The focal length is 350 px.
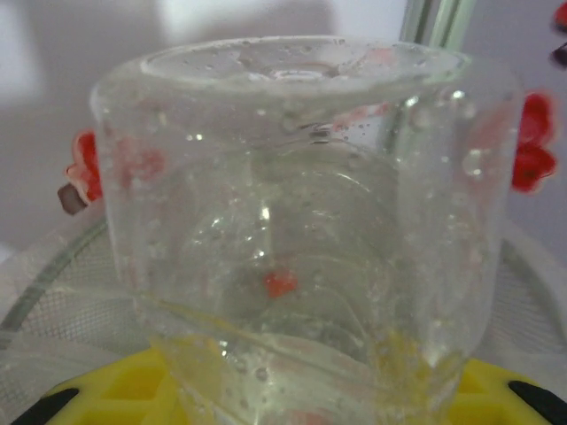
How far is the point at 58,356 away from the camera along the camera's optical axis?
0.175m

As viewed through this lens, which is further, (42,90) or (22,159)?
(22,159)

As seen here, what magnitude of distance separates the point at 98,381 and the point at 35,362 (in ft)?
0.448

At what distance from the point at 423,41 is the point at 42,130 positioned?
297 millimetres

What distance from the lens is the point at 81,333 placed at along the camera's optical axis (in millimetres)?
187

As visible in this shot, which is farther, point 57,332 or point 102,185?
point 102,185

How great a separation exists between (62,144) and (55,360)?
14.7 cm

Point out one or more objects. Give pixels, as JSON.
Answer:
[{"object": "clear bottle", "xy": [301, 220]}]

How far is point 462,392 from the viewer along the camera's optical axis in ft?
0.195

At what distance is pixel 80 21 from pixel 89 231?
0.119 metres

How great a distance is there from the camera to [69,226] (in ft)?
0.626

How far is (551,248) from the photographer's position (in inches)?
10.98

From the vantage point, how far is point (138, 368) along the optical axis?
2.78 inches

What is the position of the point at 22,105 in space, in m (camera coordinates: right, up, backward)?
(-0.164, 0.067, -0.213)

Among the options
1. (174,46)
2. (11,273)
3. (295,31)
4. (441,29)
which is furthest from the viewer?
(441,29)

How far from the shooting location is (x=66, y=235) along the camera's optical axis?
0.187 m

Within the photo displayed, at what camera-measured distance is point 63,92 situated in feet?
0.711

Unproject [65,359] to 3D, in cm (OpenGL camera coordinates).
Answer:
(-11.4, -7.6, -17.6)
